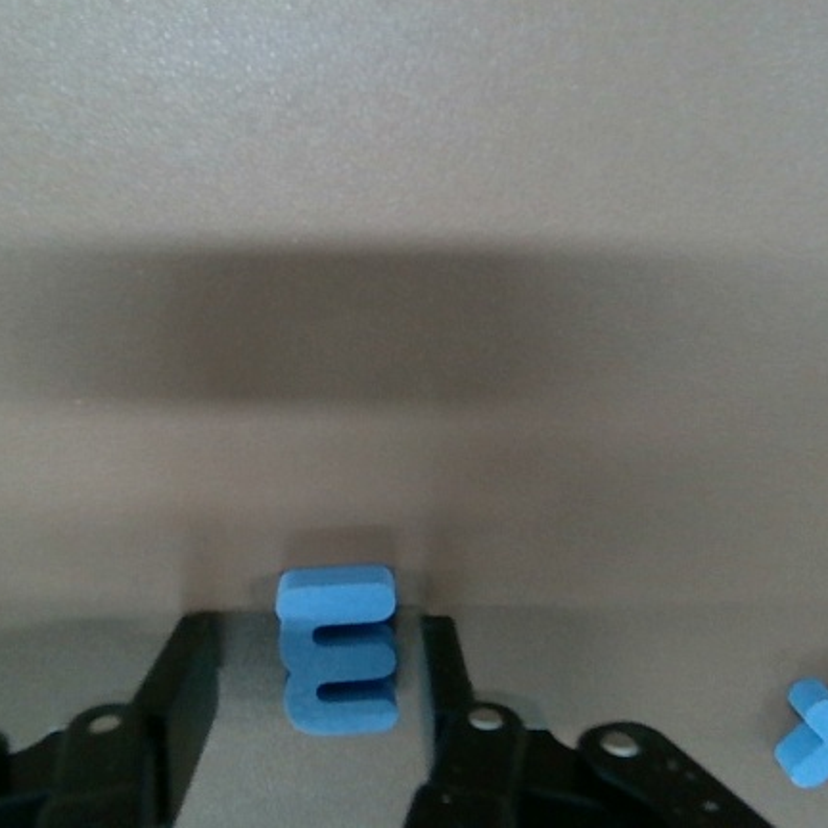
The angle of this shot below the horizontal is 69°.
